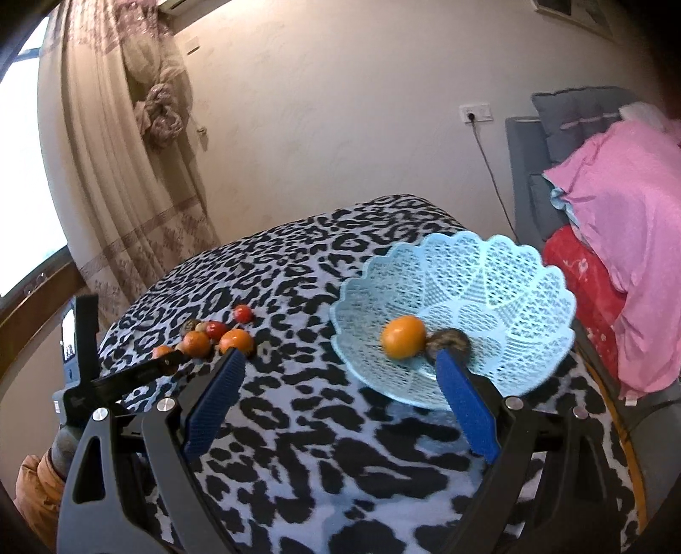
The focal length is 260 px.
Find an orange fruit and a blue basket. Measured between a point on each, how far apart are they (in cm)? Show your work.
Orange fruit: pixel (403, 337), depth ≈ 21.3 cm
Blue basket: pixel (493, 289), depth ≈ 24.8 cm
Difference across the image ≈ 11.9 cm
Depth difference = 24.8 - 21.3 = 3.5 cm
Distance = sqrt(difference across the image^2 + depth difference^2) = sqrt(11.9^2 + 3.5^2) = 12.4 cm
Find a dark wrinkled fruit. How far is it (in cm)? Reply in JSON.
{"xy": [443, 339], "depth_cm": 20.1}
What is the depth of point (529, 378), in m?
0.134
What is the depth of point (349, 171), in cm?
119.8
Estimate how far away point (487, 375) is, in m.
0.182
